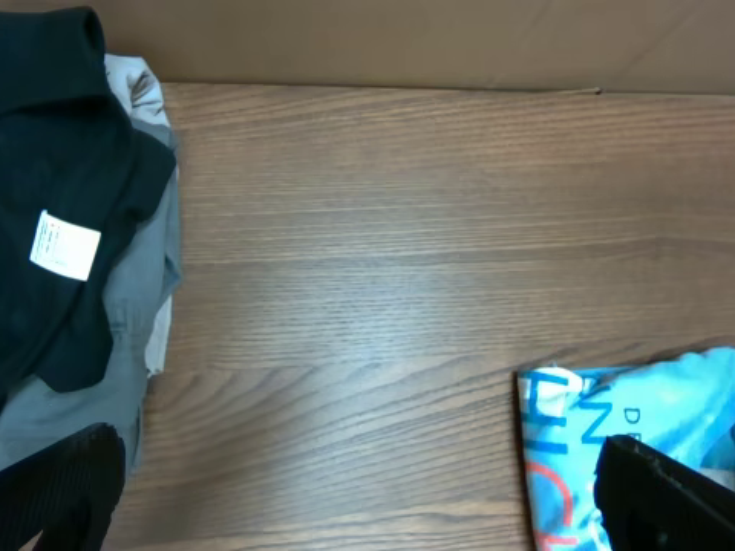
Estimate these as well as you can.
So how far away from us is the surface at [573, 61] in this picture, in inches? 18.4 in
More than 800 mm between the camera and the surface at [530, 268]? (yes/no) no
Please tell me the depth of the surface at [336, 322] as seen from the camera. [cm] 42.2 cm
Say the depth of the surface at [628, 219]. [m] 0.496 m
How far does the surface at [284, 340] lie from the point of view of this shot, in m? 0.411 m
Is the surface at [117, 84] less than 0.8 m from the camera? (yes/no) yes
